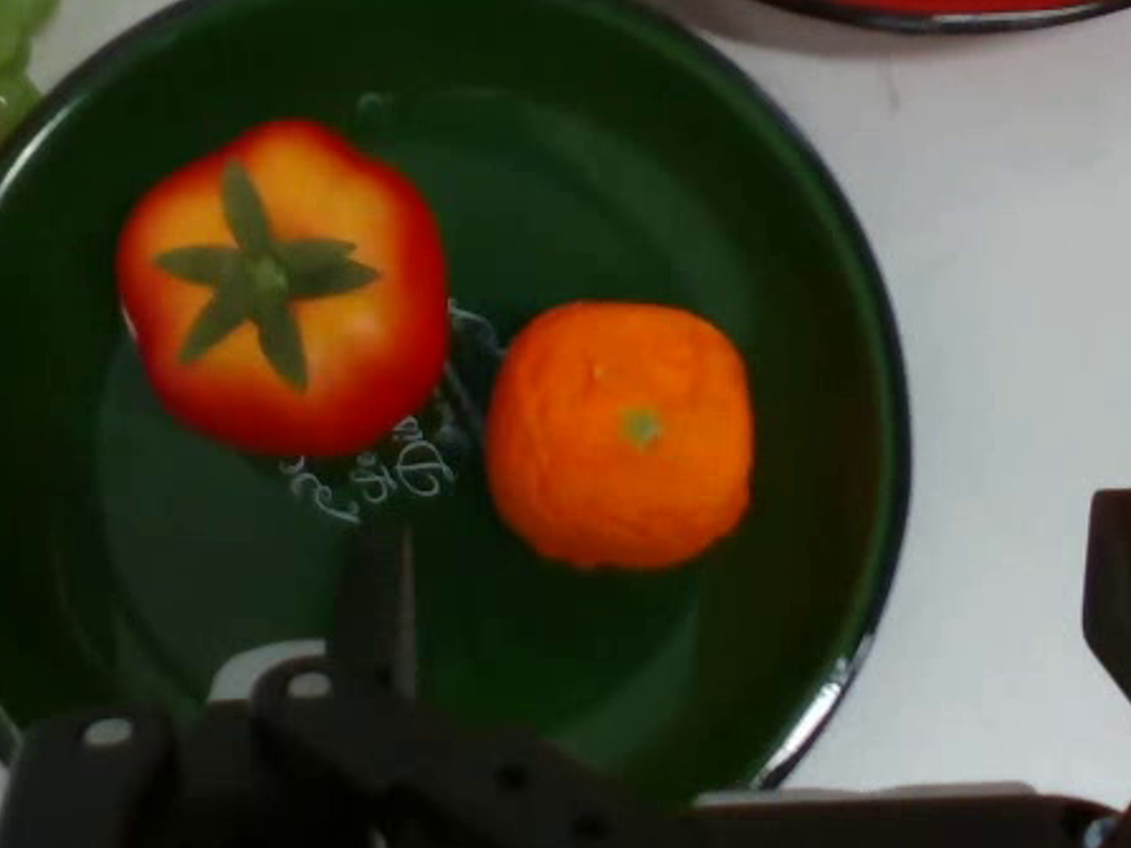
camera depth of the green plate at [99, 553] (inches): 14.2
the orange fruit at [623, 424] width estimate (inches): 2.2
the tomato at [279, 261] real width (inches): 2.6
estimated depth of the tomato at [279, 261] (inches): 12.3
